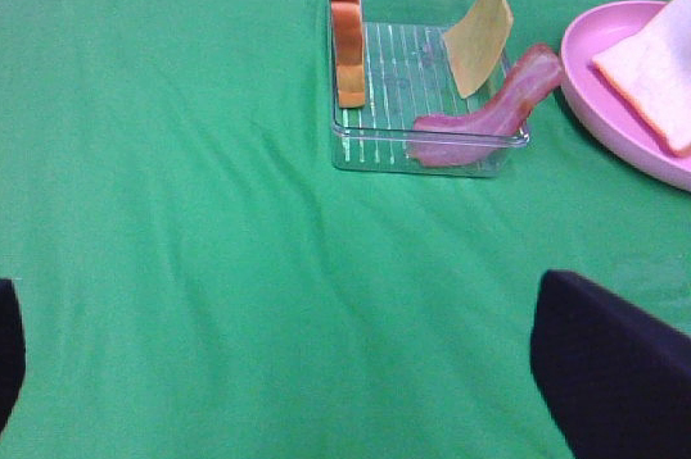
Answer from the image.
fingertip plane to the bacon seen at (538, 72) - 315 millimeters
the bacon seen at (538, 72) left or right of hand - right
